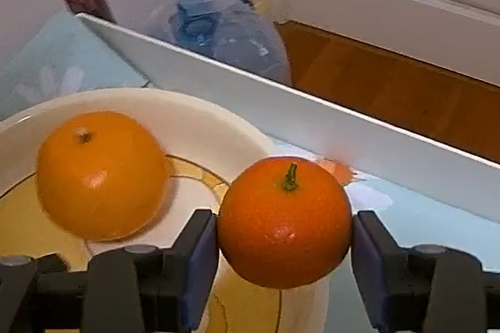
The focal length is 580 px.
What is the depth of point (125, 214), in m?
0.231
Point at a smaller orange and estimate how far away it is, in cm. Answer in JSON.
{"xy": [285, 221], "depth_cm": 13.2}
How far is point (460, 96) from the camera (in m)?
1.326
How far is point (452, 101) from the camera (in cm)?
131.5
